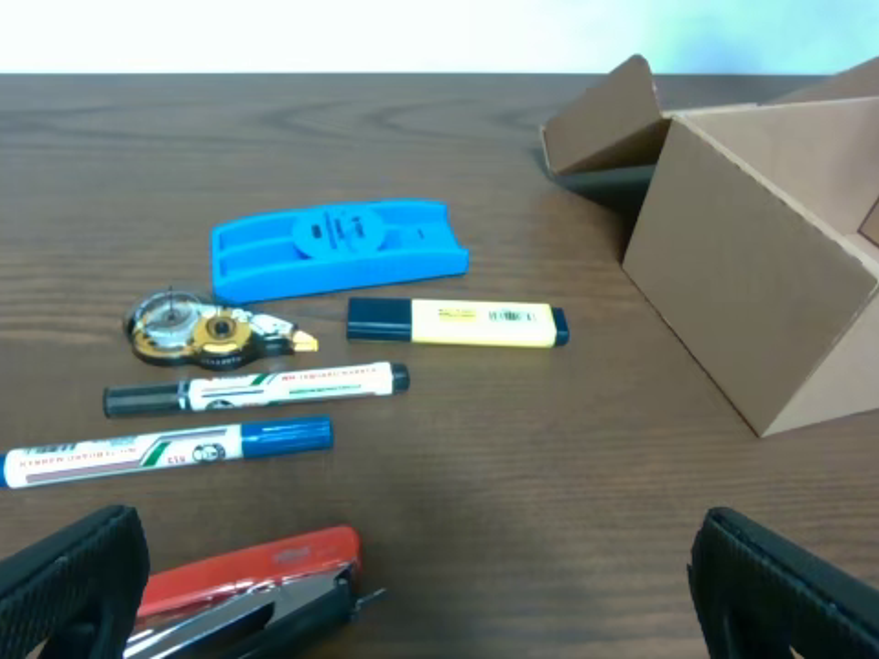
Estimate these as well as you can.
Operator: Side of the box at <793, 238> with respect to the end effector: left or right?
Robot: Right
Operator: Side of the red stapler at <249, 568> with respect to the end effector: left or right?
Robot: Left
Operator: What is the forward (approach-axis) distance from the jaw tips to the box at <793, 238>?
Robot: 162 millimeters
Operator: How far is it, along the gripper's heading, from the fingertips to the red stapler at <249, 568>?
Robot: 79 millimeters
